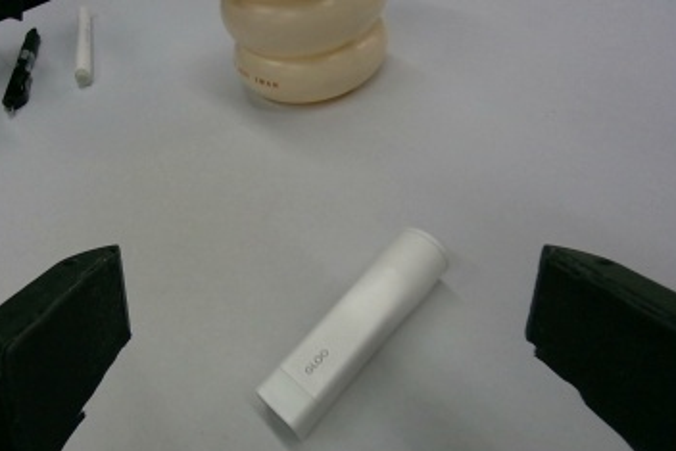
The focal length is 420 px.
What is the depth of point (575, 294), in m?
0.076
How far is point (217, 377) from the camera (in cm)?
16.6
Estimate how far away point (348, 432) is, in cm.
14.6
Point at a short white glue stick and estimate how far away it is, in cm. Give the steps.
Position in the image: (352, 332)
Edge pixels: (277, 416), (439, 241)
Size in pixels = sqrt((439 - 277)**2 + (416 - 241)**2) = 238 px
Real size ~ 9.2 cm
Distance from the camera = focal length * real size / size in pixels = 420 * 9.2 / 238 = 16.2 cm
